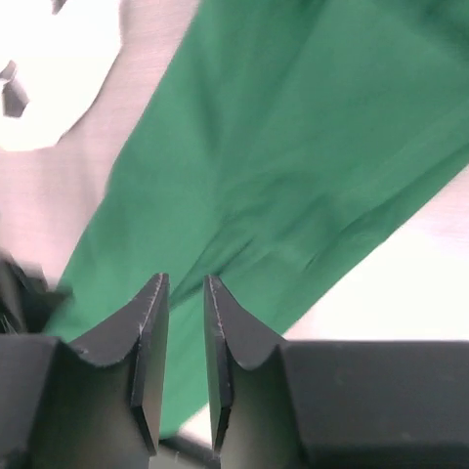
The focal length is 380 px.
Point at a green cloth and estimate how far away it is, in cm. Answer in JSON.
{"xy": [302, 124], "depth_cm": 30.1}
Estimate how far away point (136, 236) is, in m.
0.407
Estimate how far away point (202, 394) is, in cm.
41.9
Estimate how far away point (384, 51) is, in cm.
26.4
